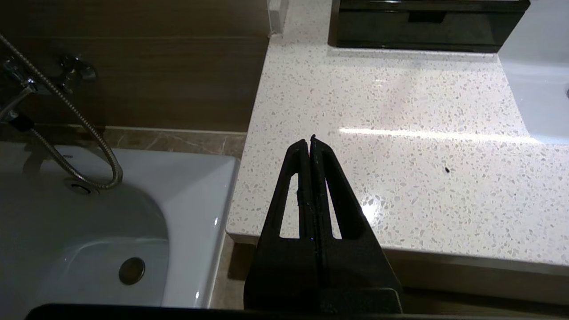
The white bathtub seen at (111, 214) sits 0.77 meters from the camera.
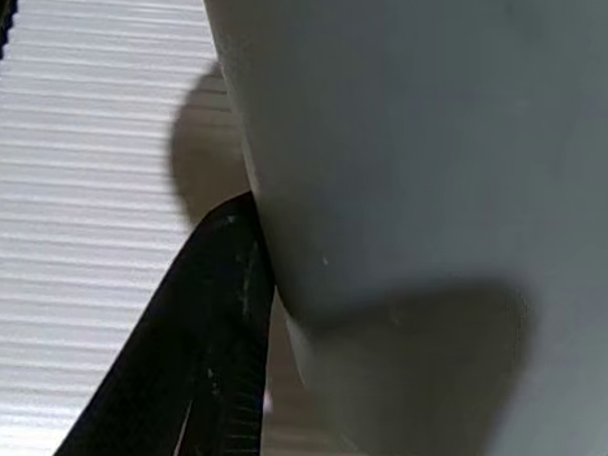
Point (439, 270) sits 0.10 meters from the camera.
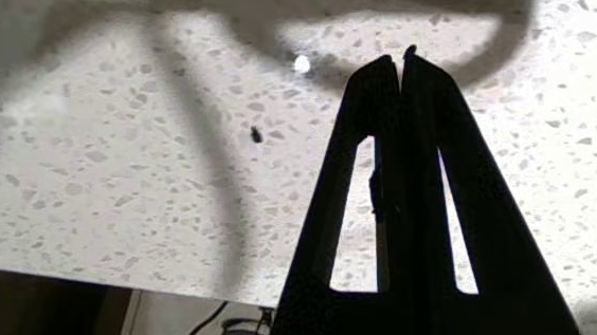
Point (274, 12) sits 0.18 meters from the camera.
